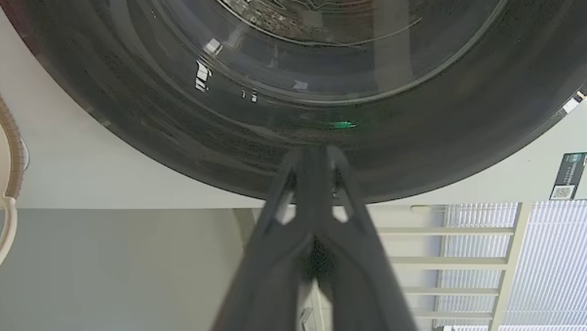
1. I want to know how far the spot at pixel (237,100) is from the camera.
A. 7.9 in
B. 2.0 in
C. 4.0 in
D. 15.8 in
D
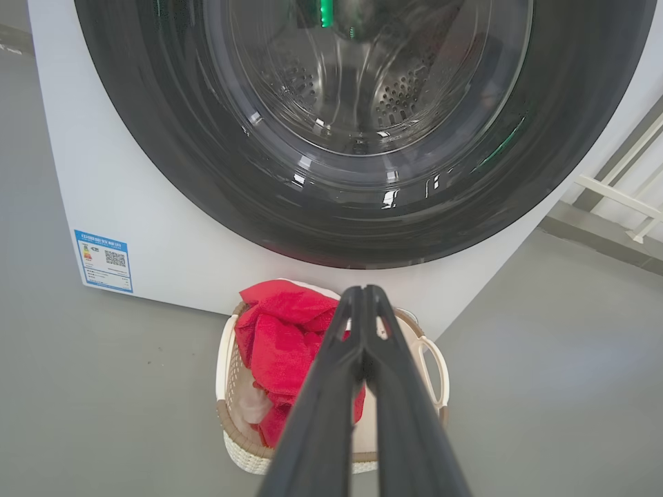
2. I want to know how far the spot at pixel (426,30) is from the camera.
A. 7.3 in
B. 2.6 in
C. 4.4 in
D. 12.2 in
D
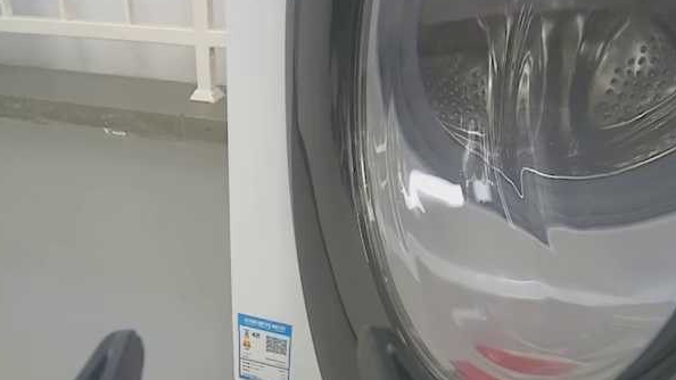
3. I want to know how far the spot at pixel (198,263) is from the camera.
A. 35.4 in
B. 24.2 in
A
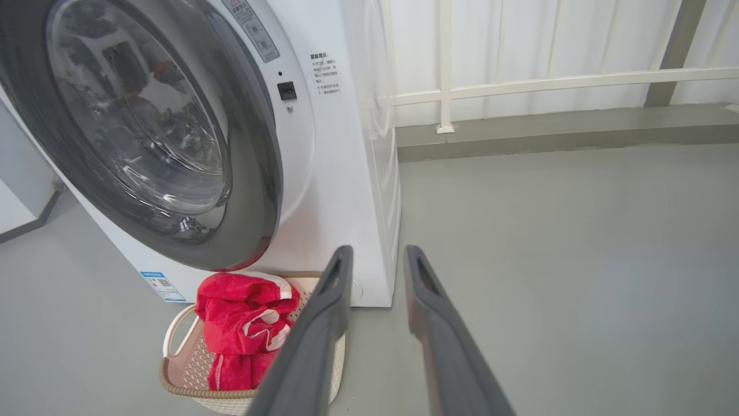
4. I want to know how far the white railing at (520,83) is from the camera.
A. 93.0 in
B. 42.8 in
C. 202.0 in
B
